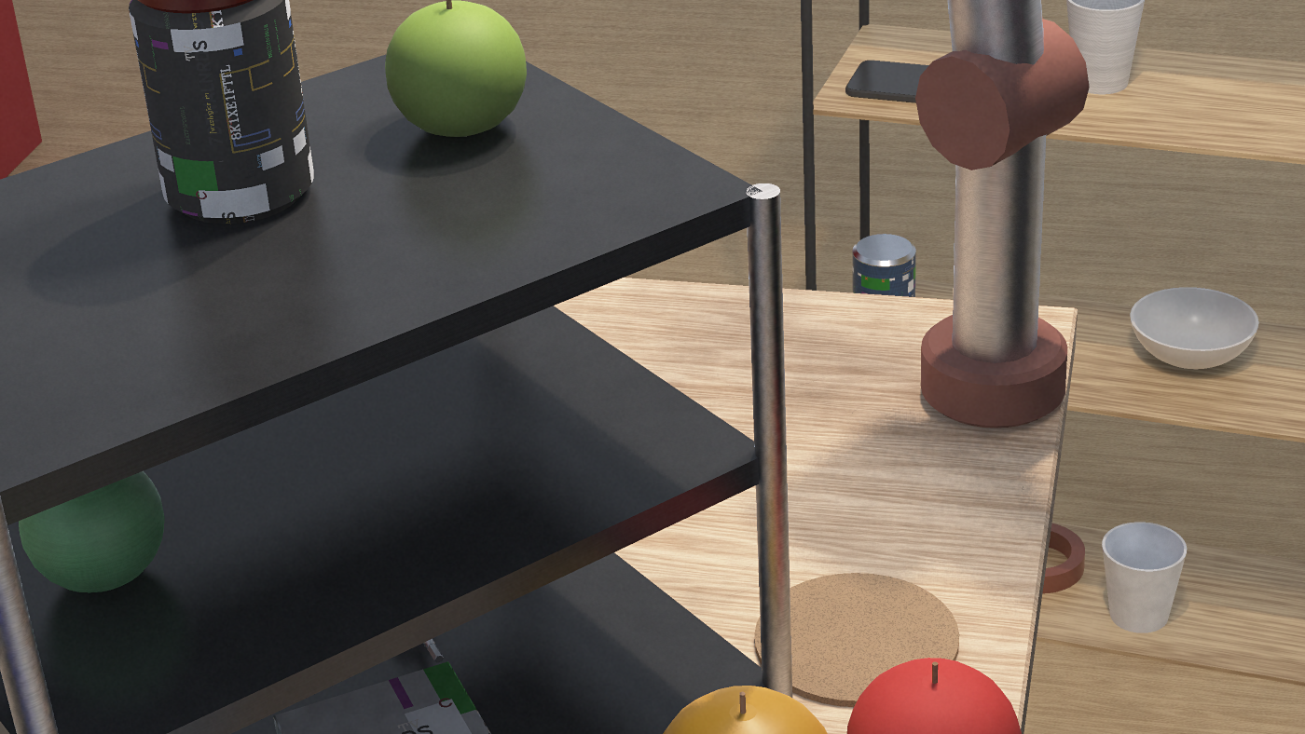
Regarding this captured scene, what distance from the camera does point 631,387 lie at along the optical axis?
107.1cm

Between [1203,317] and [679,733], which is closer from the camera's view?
[679,733]

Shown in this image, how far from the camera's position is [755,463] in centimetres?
101.5

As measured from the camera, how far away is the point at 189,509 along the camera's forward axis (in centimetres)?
100.3

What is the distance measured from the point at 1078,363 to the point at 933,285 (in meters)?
0.223

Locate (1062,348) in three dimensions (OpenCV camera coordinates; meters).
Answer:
(0.232, -0.010, 1.291)

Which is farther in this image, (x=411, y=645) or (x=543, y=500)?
(x=543, y=500)

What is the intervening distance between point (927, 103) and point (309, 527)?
0.428 meters

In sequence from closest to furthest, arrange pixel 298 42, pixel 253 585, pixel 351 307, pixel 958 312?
1. pixel 351 307
2. pixel 253 585
3. pixel 958 312
4. pixel 298 42

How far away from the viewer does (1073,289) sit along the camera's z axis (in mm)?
3135

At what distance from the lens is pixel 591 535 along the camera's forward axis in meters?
0.971

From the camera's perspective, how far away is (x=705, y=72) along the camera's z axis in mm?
3809

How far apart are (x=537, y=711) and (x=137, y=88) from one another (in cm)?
298.3

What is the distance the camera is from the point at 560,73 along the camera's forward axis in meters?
3.836

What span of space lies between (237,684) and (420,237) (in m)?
0.194

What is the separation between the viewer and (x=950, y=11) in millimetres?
1196

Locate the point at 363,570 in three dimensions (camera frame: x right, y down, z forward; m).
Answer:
(-0.122, 0.086, 0.958)

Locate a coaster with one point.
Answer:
(860, 632)
